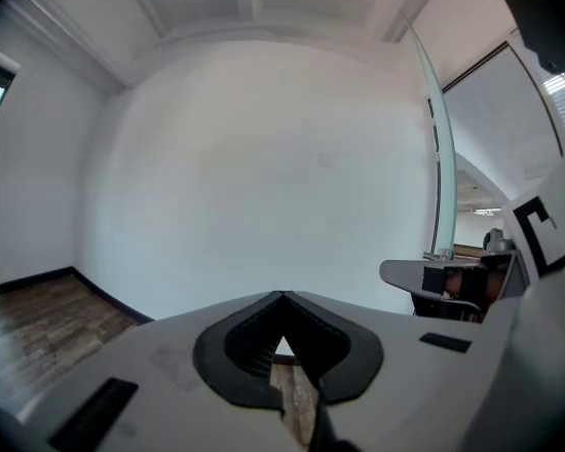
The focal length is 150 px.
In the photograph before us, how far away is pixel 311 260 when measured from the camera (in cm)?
93.0

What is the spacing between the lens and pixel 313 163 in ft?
2.912

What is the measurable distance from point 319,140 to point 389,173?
53.5cm

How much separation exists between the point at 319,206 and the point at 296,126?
1.740 ft

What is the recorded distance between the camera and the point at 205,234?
89.3 cm

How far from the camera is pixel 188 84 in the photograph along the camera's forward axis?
80.2cm

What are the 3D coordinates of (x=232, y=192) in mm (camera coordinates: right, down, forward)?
(-297, -197, 881)

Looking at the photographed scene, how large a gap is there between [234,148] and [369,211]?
3.077ft

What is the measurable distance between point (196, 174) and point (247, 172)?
0.327 metres

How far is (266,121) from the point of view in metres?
0.856

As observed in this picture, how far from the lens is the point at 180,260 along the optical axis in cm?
89.8

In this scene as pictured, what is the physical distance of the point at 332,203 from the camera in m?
0.910

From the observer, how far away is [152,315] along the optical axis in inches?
36.21

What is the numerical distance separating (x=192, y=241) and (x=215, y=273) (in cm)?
24.6

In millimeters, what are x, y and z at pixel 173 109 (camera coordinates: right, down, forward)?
(-808, -849, 815)

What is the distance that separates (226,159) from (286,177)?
38.3 cm

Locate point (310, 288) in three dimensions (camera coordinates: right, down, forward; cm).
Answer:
(17.8, 39.3, 94.3)

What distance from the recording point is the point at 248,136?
859 millimetres
